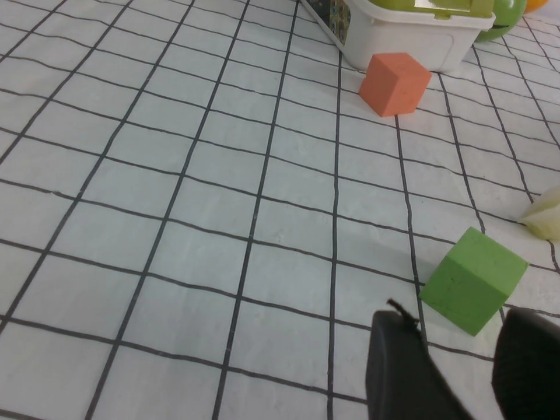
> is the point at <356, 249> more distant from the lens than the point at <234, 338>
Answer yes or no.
yes
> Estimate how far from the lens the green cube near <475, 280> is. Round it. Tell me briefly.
Measured from the camera, the green cube near <475, 280> is 27 cm away.
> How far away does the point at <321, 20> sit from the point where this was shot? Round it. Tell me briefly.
The point at <321, 20> sits 51 cm from the camera.
